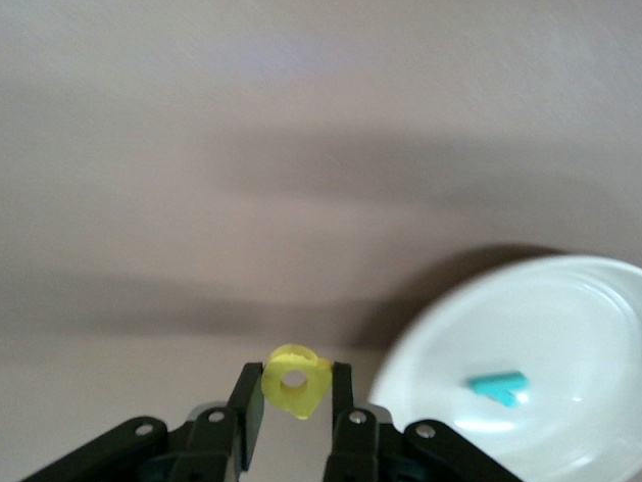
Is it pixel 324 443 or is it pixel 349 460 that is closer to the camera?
pixel 349 460

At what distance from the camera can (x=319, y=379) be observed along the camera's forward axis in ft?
0.48

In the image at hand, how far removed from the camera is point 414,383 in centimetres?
23.9

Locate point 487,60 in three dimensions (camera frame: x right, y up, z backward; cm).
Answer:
(7.8, 8.5, -18.4)

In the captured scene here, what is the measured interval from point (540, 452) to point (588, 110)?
0.750ft

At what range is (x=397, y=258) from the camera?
0.21 m

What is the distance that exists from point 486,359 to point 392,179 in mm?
130

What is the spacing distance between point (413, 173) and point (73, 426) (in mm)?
248

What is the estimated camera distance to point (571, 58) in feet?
0.61

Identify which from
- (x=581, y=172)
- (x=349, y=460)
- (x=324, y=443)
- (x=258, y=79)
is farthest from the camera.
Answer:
(x=324, y=443)

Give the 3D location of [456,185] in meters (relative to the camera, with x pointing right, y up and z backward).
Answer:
(0.070, 0.029, -0.204)

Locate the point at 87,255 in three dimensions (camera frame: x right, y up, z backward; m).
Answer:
(-0.119, -0.008, -0.201)

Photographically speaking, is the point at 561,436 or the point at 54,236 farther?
the point at 561,436

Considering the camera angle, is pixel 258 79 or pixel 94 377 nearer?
pixel 258 79

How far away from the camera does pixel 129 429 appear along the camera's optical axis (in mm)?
108

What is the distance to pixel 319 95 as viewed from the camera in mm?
183

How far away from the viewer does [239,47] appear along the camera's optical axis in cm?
17.4

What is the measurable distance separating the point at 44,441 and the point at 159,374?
0.09m

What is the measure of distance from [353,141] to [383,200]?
0.03 metres

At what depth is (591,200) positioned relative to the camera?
0.21 m

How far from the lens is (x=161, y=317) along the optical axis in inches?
8.54

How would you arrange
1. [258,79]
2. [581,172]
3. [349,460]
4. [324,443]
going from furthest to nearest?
1. [324,443]
2. [581,172]
3. [258,79]
4. [349,460]

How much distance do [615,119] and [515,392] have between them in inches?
6.72
